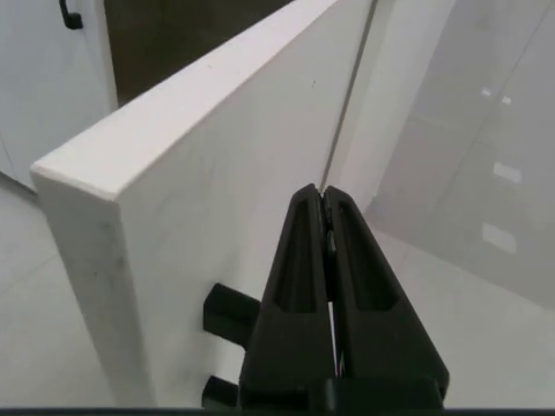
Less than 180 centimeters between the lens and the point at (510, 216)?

Yes

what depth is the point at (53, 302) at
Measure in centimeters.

About 85.4 centimeters

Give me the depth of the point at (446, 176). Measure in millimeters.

About 1048 millimeters

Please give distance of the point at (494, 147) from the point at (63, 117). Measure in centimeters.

About 101.1 centimeters

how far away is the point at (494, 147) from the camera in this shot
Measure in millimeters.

About 946 millimeters

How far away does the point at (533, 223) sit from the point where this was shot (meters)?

About 1.006 meters

